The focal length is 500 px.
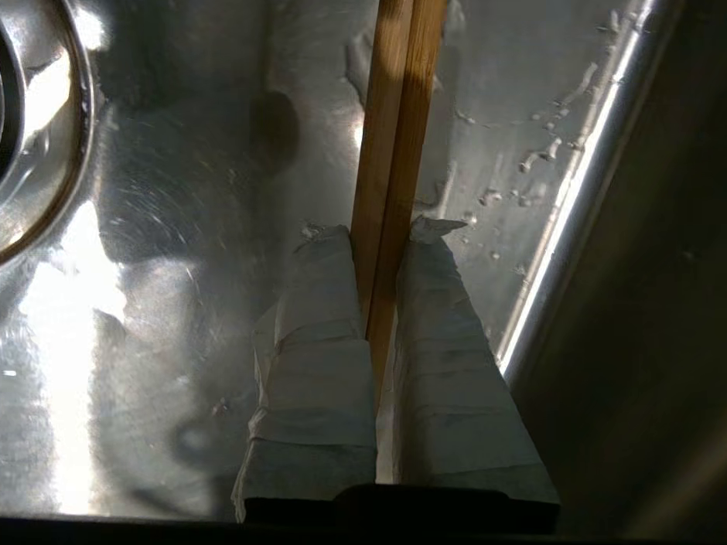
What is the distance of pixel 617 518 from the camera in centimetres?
21.4

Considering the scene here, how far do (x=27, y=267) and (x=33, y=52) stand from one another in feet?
0.222

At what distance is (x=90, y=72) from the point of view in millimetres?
137

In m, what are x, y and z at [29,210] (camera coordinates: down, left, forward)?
(-0.020, 0.106, 0.149)

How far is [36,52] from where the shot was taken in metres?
0.127

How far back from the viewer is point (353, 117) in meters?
0.174

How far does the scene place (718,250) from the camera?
0.627 ft

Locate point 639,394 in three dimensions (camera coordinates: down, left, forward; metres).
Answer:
(0.049, -0.111, 0.208)

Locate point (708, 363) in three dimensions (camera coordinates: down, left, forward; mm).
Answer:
(34, -127, 192)

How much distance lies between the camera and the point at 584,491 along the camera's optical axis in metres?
0.226

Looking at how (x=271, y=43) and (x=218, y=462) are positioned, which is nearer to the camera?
(x=271, y=43)

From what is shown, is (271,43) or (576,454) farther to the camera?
(576,454)

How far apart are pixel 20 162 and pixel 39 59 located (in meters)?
0.033

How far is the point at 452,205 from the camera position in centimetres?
20.6

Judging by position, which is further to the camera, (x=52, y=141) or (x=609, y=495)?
(x=609, y=495)

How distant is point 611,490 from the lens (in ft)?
0.705

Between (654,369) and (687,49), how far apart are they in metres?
0.121

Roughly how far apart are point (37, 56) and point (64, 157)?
29 millimetres

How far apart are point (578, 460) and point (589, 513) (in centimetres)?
2.3

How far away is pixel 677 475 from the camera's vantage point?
20.3 cm

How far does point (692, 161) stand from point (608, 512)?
5.79 inches
